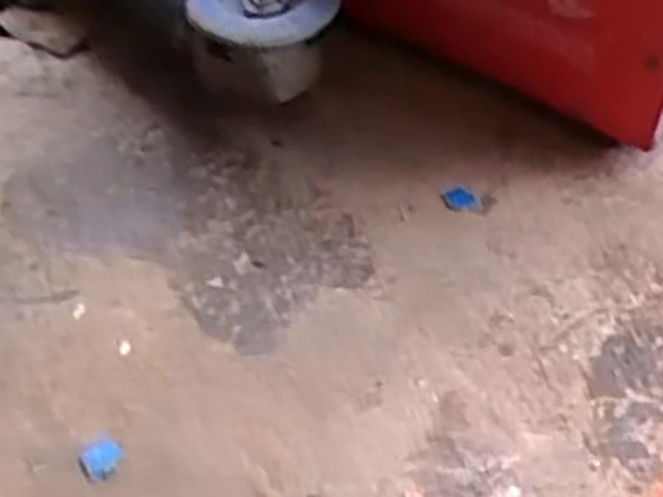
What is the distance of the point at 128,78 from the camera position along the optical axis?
0.80m

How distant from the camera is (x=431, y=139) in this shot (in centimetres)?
72.6

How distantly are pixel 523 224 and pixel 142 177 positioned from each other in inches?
10.11

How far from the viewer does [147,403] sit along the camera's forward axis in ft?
2.00

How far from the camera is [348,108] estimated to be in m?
0.73

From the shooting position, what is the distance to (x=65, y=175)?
754 millimetres

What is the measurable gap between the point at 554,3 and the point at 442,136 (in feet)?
0.40

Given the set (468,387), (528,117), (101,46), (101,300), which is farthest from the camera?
(101,46)

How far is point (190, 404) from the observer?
1.995 feet

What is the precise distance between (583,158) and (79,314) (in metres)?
0.34

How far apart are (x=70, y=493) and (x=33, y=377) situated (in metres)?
0.08

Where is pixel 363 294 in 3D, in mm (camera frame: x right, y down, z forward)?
(20, 28, 650)

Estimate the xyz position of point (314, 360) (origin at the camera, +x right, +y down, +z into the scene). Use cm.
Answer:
(-1.0, 6.5, 61.8)

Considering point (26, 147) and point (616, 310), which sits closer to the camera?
point (616, 310)

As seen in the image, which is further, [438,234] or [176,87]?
[176,87]

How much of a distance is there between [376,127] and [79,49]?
0.25 metres

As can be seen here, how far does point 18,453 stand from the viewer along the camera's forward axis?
0.60 m

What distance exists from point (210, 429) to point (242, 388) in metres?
0.03

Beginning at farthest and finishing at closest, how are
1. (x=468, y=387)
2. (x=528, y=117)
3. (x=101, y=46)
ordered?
(x=101, y=46), (x=528, y=117), (x=468, y=387)

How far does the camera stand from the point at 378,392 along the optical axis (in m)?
0.60

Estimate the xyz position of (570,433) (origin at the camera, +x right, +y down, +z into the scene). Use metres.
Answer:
(0.131, 0.102, 0.571)

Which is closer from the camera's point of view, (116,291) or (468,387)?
(468,387)

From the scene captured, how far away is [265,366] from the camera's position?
62.1 cm
